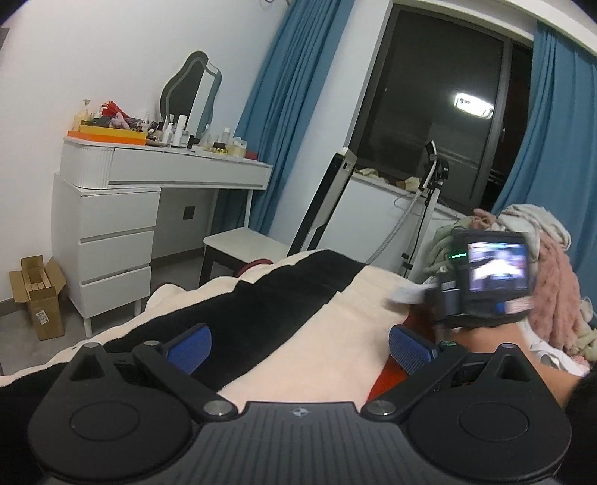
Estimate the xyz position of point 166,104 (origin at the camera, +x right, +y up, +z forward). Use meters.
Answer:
(-0.701, 0.824, 1.174)

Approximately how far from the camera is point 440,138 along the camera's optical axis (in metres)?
1.486

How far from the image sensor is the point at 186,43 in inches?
43.22

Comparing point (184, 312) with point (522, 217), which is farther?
point (522, 217)

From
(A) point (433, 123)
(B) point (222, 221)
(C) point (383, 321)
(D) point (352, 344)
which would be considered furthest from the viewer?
(B) point (222, 221)

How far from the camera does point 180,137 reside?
4.268 ft

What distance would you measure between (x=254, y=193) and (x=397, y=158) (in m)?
0.984

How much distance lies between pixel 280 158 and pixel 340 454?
6.134ft

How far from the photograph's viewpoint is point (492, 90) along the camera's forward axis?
1.227m

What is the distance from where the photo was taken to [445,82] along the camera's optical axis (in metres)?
1.366

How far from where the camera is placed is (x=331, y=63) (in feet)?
5.061

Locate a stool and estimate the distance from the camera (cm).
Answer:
(241,243), 129.3 cm

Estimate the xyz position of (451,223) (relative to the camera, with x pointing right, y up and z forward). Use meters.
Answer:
(0.860, 0.204, 1.387)

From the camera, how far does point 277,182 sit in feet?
5.932

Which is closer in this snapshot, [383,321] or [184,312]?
[184,312]

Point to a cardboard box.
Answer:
[36,294]

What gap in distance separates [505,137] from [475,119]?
0.227 m

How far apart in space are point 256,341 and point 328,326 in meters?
0.107

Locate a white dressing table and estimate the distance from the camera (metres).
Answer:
(150,175), 0.930 metres

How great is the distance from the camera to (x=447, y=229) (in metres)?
1.298
